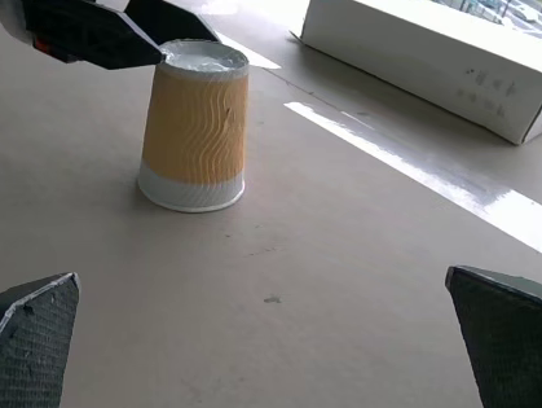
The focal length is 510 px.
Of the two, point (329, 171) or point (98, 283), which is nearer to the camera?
point (98, 283)

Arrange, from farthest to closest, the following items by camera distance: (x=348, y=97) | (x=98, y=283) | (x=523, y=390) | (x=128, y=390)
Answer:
(x=348, y=97) → (x=98, y=283) → (x=128, y=390) → (x=523, y=390)

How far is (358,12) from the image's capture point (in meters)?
0.539

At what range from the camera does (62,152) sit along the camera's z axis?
1.122ft

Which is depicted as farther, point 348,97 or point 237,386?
point 348,97

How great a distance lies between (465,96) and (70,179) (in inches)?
13.93

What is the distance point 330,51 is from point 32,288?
0.528 meters

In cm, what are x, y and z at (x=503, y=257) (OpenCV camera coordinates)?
(13.9, 3.2, 32.1)

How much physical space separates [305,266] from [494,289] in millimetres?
200

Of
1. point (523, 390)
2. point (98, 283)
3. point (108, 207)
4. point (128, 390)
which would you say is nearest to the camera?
point (523, 390)

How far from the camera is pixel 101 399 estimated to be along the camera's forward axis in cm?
20.0

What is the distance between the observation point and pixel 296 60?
21.52 inches

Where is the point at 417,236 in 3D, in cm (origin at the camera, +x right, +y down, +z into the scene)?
(8.9, 2.0, 32.5)

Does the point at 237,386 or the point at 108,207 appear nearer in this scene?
the point at 237,386

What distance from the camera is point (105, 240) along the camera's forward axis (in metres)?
0.279

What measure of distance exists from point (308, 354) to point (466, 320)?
5.83 inches

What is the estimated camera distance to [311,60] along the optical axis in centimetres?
55.6

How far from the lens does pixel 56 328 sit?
0.280 feet

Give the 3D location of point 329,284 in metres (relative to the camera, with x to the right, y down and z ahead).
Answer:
(0.031, 0.044, 0.278)

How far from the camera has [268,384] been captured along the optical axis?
0.724 ft

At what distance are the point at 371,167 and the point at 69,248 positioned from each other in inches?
8.87

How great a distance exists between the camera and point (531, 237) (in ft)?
1.121

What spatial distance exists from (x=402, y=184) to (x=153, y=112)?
0.183m
